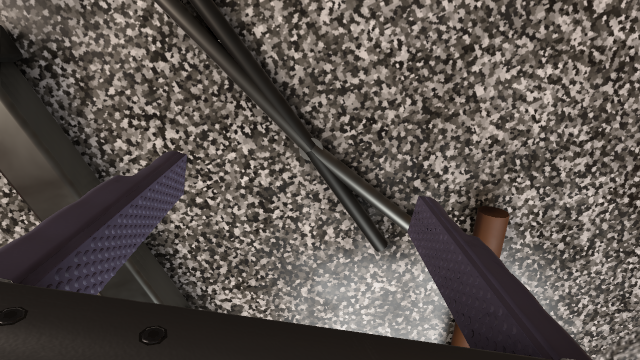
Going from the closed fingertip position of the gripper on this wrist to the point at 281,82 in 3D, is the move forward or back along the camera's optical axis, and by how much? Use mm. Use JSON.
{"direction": "forward", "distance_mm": 133}

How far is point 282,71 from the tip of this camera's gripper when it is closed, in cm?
17.0

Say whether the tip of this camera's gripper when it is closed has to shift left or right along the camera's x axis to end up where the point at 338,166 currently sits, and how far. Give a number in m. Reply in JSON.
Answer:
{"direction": "right", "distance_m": 0.027}

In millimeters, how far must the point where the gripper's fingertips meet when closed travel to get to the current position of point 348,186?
156

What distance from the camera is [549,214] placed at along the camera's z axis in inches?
15.50

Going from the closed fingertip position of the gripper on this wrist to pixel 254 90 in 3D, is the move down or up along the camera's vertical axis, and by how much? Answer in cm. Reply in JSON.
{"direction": "up", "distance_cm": 8.7}

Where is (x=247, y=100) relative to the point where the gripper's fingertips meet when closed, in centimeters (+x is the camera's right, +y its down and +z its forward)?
(-5.7, -8.2, 13.7)

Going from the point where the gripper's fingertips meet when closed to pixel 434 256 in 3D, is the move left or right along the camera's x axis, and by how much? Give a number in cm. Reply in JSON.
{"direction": "right", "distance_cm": 6.4}

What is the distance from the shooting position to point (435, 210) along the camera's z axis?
0.628 feet

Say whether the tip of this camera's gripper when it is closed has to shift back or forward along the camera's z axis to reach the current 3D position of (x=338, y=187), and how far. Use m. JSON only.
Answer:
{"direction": "forward", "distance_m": 0.149}

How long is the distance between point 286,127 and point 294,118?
0.036 ft

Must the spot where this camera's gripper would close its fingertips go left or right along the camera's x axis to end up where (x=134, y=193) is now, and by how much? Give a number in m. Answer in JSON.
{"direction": "left", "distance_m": 0.061}

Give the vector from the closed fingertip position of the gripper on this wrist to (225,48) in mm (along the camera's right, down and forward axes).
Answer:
(-71, -121, 112)

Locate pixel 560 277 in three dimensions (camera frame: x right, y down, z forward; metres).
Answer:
(0.272, 0.110, 0.420)

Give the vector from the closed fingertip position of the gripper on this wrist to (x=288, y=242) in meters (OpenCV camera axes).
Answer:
(-0.024, 0.058, 0.188)

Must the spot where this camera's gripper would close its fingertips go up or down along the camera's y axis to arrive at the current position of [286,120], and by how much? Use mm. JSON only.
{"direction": "up", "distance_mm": 62}

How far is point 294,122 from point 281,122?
1.2 cm

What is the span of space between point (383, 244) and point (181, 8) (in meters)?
0.285

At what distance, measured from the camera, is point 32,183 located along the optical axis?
0.324m

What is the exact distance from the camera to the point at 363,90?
13.60 inches
